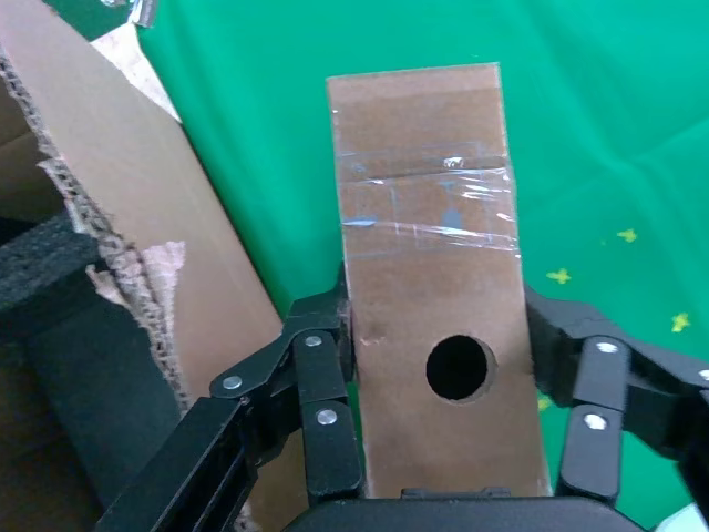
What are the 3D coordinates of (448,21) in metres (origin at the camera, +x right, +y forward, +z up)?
(0.074, 0.377, 0.193)

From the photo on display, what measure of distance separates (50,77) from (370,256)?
0.544ft

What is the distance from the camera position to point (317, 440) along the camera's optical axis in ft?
0.299

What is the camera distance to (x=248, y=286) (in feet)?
1.090

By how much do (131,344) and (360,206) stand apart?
0.327 metres

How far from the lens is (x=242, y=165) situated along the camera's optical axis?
0.384 m

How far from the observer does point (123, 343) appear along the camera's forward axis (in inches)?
15.89

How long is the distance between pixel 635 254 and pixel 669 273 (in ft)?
0.110

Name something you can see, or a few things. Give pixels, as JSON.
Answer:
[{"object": "clear tape", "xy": [430, 205]}]

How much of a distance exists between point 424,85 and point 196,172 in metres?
0.256

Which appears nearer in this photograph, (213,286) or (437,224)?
(437,224)

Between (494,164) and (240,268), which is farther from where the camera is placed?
(240,268)

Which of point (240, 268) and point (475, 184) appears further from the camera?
point (240, 268)

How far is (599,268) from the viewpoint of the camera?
37.6cm

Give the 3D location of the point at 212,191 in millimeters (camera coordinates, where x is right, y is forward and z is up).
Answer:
(-105, 371, 56)

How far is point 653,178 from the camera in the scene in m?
0.373

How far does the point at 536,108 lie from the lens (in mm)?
375

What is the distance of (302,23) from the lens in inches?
15.00
